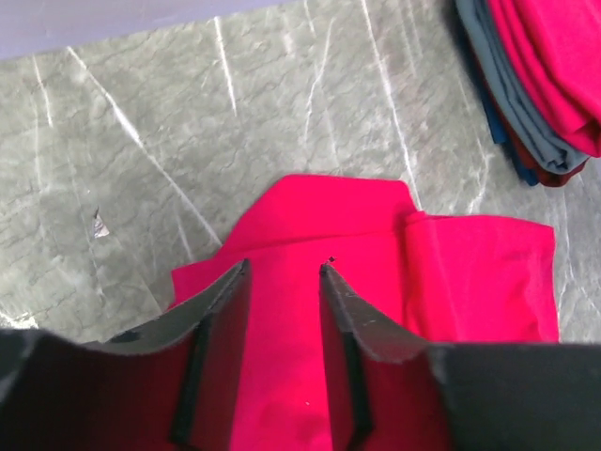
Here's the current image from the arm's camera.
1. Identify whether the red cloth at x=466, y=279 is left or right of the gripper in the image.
right
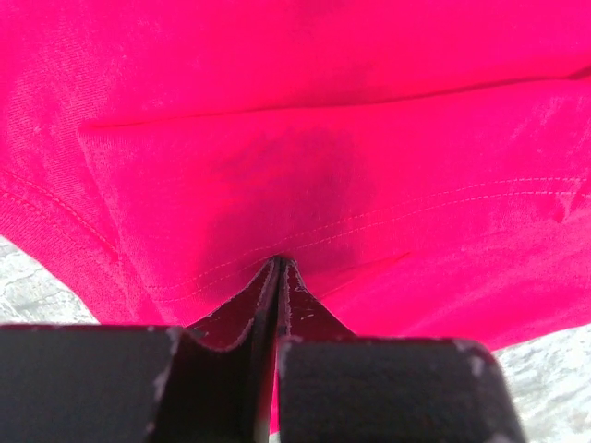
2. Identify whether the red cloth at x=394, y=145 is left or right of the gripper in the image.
right
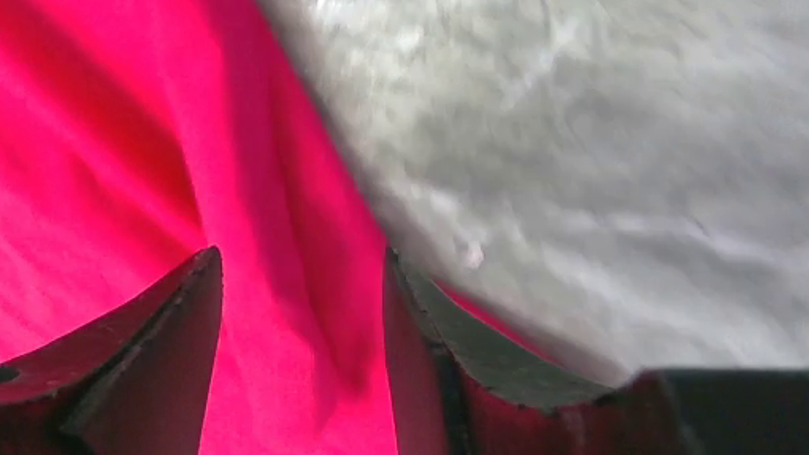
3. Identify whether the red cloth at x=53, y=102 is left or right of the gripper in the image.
left
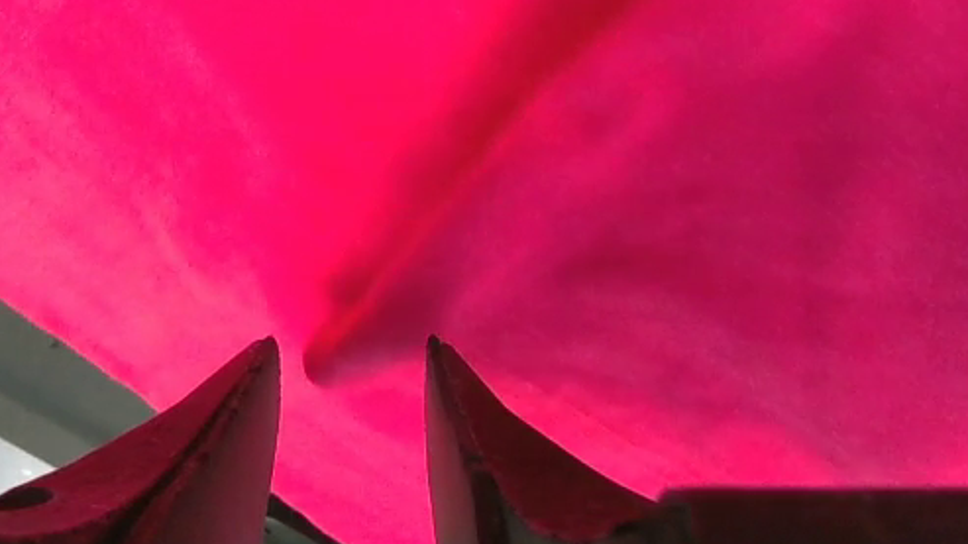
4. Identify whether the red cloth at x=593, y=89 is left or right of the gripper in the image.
right
